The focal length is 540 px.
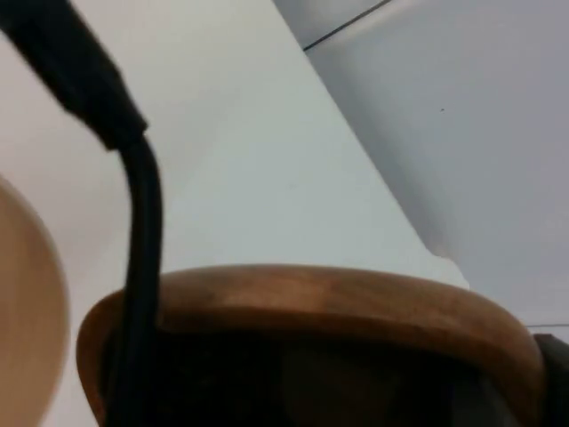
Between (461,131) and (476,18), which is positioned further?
(461,131)

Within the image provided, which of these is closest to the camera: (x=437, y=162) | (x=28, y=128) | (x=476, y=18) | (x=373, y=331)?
(x=373, y=331)

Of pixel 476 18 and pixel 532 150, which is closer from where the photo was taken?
pixel 476 18

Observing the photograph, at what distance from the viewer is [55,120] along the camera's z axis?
0.341 metres

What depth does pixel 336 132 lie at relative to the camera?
0.521 meters

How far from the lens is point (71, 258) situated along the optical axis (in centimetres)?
33.4

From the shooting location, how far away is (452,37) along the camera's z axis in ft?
1.481

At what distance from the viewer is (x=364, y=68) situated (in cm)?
51.6

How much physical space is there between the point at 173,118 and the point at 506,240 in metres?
0.363

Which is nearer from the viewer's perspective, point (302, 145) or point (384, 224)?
point (302, 145)

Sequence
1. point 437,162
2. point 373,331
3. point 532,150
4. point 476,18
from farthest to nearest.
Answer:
point 437,162 > point 532,150 > point 476,18 > point 373,331

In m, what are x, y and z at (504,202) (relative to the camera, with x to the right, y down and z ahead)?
(0.216, -0.026, 0.533)

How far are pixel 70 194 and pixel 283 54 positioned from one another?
24.0cm

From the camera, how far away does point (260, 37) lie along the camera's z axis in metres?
0.471

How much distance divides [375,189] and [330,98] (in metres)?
0.101

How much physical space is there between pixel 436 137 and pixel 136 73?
28.9cm

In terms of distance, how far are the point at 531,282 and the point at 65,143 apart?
1.577 ft

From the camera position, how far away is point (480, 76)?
462mm

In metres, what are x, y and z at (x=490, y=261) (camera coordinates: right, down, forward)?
(0.226, 0.036, 0.597)

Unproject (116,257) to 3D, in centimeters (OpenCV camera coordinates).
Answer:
(-10.8, 1.9, 35.3)

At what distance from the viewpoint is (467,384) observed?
9.4 cm

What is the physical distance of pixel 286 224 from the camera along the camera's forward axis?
1.504ft

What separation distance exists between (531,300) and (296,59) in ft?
1.199
